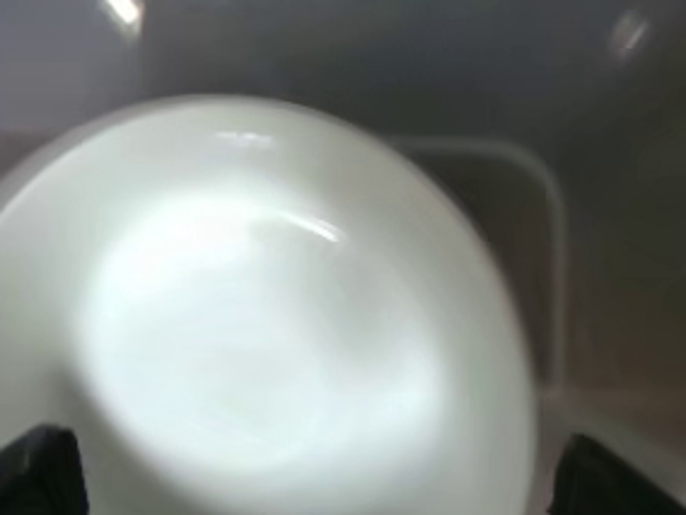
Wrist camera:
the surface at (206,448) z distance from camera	20cm
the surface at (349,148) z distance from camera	16cm
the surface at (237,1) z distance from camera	23cm
